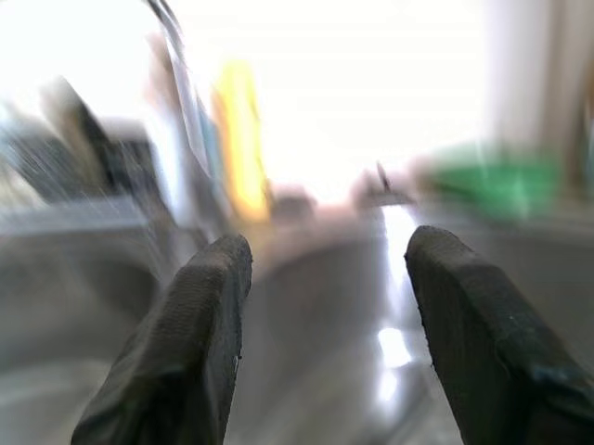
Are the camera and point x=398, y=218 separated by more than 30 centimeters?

yes

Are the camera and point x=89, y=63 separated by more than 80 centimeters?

no

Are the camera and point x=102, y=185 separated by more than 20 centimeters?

yes

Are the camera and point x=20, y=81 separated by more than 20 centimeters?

yes

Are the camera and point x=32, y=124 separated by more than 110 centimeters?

no

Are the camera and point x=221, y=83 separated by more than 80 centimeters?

no

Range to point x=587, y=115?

47.3 centimeters

